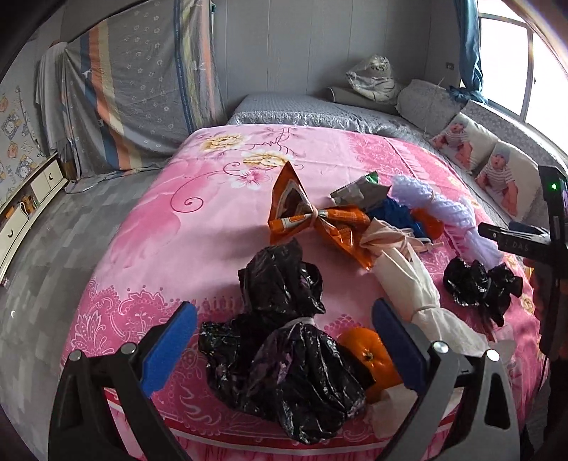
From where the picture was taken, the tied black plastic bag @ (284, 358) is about 0.11 meters away.
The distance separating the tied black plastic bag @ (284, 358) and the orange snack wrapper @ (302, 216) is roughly 0.14 meters.
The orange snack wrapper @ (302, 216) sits 0.22 meters from the camera.
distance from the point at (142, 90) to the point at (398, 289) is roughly 2.06 meters
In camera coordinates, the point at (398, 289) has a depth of 0.17 meters.
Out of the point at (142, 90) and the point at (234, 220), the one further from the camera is the point at (142, 90).
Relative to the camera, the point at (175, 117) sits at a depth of 1.43 meters.
